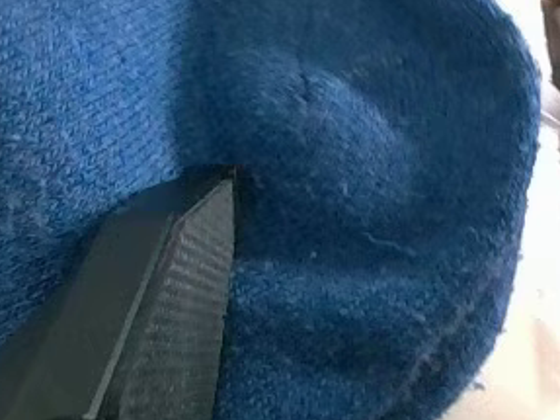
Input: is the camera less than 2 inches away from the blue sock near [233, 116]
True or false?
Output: False
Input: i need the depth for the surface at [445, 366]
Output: 4.0 inches
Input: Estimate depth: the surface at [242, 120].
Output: 4.0 inches
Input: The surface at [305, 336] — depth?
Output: 3.7 inches
